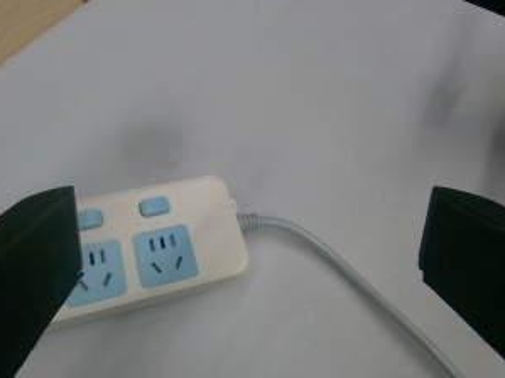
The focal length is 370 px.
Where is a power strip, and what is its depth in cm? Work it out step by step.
Pixel: (159, 232)
Endpoints: (124, 193), (152, 302)
Size in pixels = sqrt((152 - 124)^2 + (302 - 193)^2) = 113 px
True size ≈ 7.1 cm
Distance = focal length * true size / size in pixels = 370 * 7.1 / 113 = 23.2 cm
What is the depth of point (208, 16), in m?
0.376
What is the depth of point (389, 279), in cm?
26.3
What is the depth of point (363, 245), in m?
0.273
